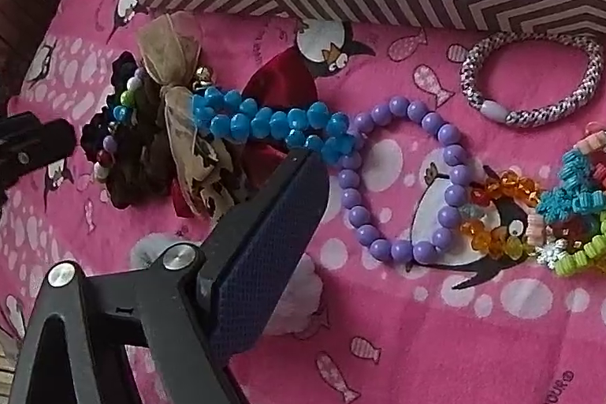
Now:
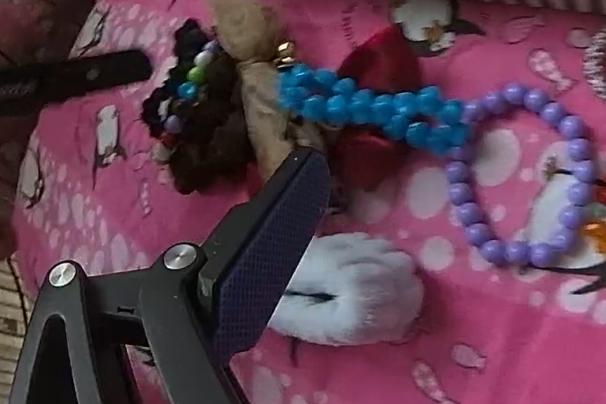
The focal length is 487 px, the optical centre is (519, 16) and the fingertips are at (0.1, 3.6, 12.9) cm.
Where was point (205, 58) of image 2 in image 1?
[134, 84]
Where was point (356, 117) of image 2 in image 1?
[256, 133]
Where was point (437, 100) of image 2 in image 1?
[324, 115]
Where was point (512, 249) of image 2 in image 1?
[396, 248]
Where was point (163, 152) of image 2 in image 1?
[102, 172]
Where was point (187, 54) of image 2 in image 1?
[121, 83]
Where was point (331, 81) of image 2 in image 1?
[238, 101]
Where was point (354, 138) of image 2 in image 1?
[257, 151]
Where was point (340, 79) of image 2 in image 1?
[244, 99]
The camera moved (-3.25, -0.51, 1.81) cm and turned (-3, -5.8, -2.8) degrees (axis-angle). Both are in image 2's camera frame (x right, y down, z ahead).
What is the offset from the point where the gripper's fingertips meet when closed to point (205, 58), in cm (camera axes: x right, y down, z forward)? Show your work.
Same point in image 1: (134, 84)
Lens distortion: too large to triangulate
Depth ≈ 20.1 cm
Right of the camera ≈ -15.3 cm
Down from the camera ≈ 2.1 cm
From the fingertips = (right, down, depth) − fingertips = (-15.3, 2.1, 20.1) − (0.1, 3.6, 12.9) = (-15.4, -1.5, 7.2) cm
Between the fingers? no
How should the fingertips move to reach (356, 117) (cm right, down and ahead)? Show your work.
Same point in image 1: (256, 133)
Lens distortion: too large to triangulate
Depth ≈ 17.3 cm
Right of the camera ≈ -6.1 cm
Down from the camera ≈ 3.8 cm
From the fingertips = (right, down, depth) − fingertips = (-6.1, 3.8, 17.3) − (0.1, 3.6, 12.9) = (-6.2, 0.2, 4.4) cm
Between the fingers? no
